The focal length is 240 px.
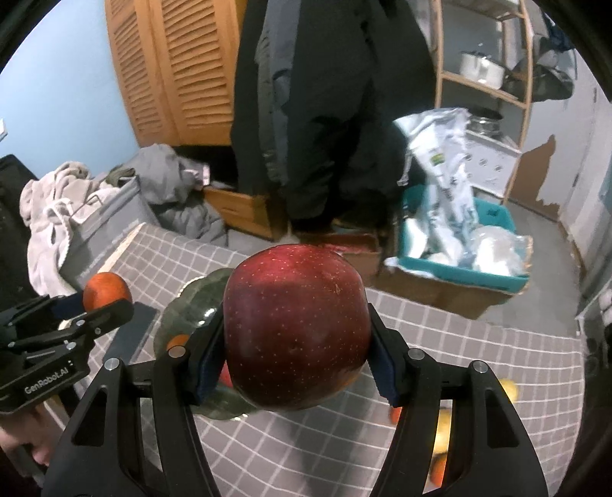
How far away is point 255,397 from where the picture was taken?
0.078 metres

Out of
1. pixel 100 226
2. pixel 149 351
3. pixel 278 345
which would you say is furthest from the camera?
pixel 100 226

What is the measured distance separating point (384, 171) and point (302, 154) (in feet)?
0.650

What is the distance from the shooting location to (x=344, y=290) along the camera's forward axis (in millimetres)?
90

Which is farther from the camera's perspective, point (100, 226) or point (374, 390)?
point (100, 226)

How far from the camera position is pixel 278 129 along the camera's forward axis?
1.617 feet

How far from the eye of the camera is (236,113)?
539 mm

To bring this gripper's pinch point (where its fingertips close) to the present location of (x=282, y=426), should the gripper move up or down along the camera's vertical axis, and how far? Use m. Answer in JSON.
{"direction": "down", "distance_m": 0.192}

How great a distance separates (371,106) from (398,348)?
513 mm

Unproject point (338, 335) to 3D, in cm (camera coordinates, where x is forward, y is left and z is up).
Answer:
(7.9, -1.5, -3.1)

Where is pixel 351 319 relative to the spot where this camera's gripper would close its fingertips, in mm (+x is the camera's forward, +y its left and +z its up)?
(-44, -20, 9)

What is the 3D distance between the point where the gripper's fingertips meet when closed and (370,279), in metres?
0.675

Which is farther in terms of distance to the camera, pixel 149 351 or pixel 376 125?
pixel 376 125

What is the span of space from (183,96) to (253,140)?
384 millimetres

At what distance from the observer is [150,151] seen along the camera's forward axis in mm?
718

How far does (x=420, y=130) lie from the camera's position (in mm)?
365

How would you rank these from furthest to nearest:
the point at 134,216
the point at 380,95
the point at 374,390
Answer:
1. the point at 134,216
2. the point at 380,95
3. the point at 374,390

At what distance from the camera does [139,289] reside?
428 millimetres

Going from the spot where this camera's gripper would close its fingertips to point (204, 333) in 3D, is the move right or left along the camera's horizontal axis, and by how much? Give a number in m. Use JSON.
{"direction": "left", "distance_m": 0.038}

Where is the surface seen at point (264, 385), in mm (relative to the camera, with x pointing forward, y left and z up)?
(75, 11, -50)

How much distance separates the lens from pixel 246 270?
0.309ft

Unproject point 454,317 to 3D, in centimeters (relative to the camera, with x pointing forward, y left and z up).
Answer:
(30.1, -25.2, -11.2)

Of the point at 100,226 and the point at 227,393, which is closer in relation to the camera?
the point at 227,393

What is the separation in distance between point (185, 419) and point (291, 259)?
0.232ft

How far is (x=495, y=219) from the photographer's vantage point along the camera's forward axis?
0.519 metres

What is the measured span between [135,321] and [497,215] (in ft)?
3.150

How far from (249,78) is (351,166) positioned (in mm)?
344
